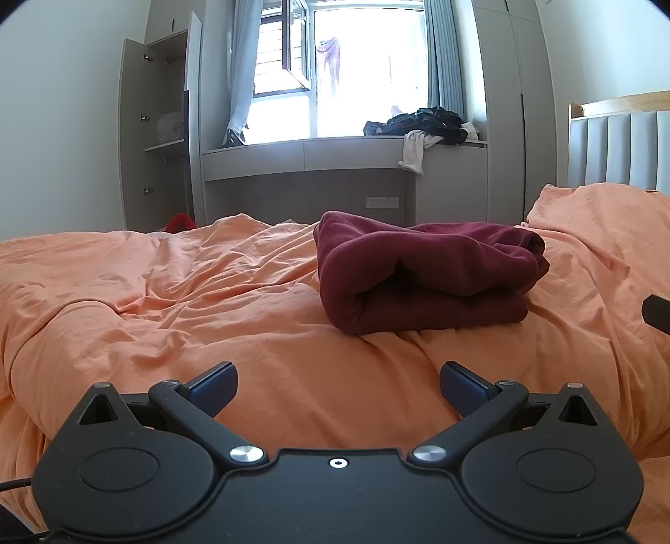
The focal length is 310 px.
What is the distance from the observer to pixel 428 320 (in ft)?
0.83

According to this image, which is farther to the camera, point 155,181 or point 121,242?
point 155,181

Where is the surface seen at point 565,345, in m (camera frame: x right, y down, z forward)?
(0.209, 0.051, 0.239)

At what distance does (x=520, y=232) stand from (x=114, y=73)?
2.41m

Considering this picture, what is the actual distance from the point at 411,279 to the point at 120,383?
25.7 centimetres

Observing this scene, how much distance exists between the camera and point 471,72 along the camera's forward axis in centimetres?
168.2

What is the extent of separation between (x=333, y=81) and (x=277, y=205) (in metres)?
1.16

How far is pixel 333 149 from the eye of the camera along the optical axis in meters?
1.78

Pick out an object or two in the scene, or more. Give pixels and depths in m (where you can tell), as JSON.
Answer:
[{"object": "open cupboard", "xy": [163, 126], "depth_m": 1.837}, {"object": "bright window", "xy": [369, 67]}, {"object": "dark red garment", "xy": [427, 276], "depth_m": 0.243}, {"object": "grey ledge", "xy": [302, 155], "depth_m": 1.806}]

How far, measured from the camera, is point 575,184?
1.16m

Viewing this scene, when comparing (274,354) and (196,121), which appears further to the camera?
(196,121)

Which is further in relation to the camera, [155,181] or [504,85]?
[155,181]

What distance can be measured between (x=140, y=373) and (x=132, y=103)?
7.623ft

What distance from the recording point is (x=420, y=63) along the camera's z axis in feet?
6.67

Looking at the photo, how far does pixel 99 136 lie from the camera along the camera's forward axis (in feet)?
4.43

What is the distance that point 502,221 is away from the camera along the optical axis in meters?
1.83

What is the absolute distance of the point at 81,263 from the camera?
0.57 metres

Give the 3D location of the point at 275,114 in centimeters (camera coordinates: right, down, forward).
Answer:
(-55.7, -146.1, 228.4)
